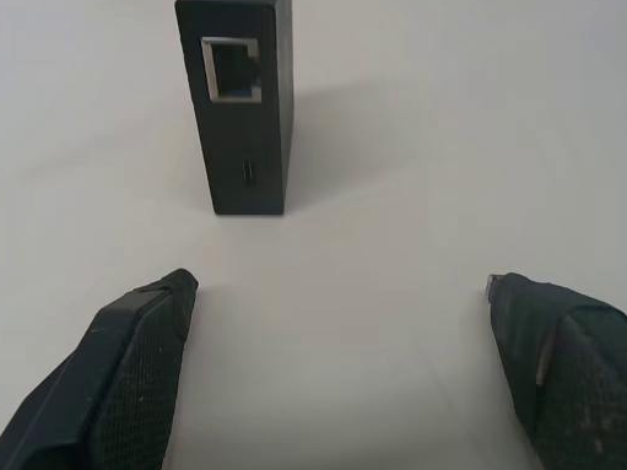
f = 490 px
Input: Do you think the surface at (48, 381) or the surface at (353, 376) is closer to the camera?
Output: surface at (48, 381)
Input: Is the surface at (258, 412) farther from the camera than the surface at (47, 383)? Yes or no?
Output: yes
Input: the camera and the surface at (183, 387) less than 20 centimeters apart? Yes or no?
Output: yes
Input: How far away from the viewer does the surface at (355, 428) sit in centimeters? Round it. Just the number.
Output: 9
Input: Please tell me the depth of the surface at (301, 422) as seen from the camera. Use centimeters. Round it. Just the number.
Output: 9
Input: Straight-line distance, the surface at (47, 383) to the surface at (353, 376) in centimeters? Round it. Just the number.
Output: 5
